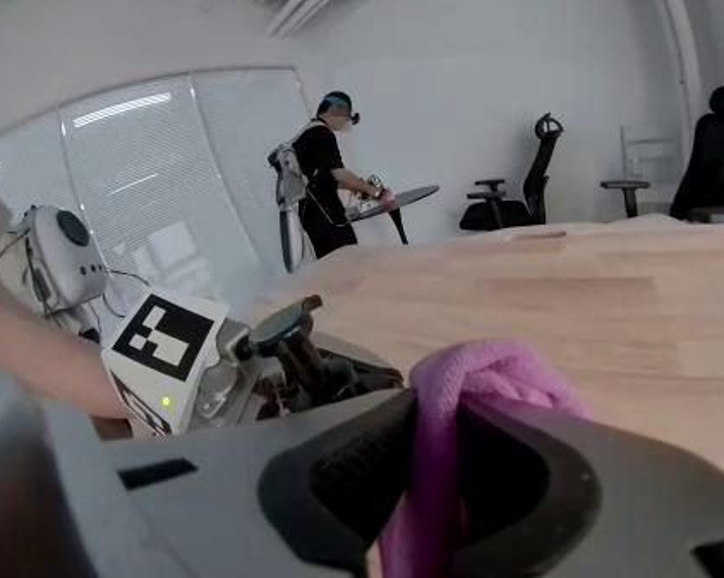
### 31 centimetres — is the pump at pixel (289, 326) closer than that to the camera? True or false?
true

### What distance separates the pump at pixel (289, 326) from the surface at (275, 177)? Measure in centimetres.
The distance is about 250.6 centimetres.

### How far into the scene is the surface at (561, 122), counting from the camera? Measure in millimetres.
Its depth is about 1188 millimetres.

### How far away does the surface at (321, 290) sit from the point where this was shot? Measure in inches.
It's about 23.8 inches away.

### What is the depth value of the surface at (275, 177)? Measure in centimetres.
Roughly 229.1 centimetres.

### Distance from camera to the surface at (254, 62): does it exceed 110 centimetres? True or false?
true

